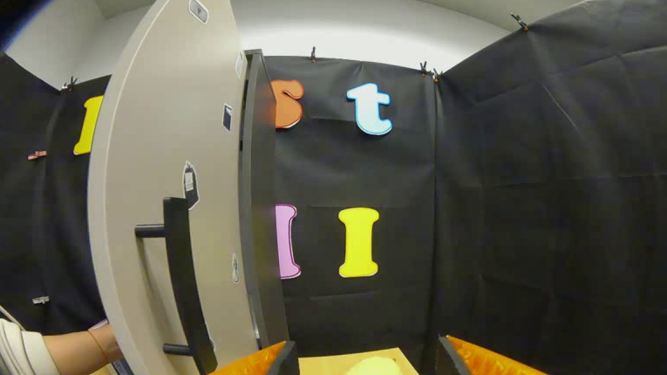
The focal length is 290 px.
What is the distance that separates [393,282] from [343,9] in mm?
1507

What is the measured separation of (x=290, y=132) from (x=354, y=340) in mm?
948

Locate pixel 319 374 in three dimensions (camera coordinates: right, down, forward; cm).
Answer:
(-5.7, 61.2, 64.6)

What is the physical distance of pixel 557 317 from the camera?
0.465m

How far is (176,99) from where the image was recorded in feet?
0.701

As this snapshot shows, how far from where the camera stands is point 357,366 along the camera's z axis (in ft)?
1.893

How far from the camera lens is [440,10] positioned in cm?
132.7

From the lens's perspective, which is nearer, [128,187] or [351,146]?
[128,187]

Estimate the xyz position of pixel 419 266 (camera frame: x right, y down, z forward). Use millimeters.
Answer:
(343, 355, 1036)

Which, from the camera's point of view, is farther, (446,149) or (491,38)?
(491,38)

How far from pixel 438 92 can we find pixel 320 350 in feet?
4.370

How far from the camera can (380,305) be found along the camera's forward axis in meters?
0.996

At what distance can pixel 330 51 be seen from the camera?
1104 mm

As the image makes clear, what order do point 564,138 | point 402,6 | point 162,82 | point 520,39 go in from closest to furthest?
point 162,82 < point 564,138 < point 520,39 < point 402,6

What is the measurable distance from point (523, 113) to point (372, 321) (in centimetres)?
100.2

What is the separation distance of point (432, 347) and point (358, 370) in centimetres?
63.0

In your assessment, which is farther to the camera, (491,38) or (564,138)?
(491,38)

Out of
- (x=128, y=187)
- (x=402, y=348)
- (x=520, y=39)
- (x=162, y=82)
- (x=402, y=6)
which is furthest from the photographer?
(x=402, y=6)

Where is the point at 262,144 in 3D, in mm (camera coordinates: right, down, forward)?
(-144, -100, 547)

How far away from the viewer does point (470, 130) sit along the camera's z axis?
2.966 feet

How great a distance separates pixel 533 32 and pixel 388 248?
3.322 ft

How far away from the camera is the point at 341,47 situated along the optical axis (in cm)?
111.9

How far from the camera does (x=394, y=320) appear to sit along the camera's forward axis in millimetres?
998
